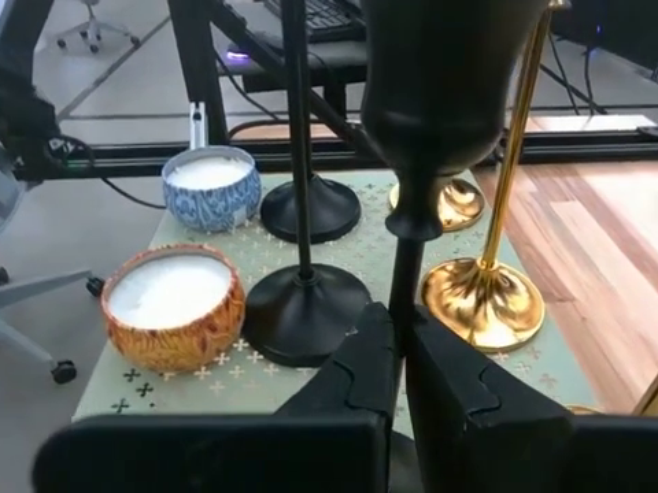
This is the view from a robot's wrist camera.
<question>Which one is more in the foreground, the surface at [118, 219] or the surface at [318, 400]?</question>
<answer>the surface at [318, 400]</answer>
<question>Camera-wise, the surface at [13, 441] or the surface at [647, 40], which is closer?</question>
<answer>the surface at [13, 441]</answer>
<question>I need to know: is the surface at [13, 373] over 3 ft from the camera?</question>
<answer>yes</answer>
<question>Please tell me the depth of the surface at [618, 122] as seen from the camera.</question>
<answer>2.5 ft</answer>
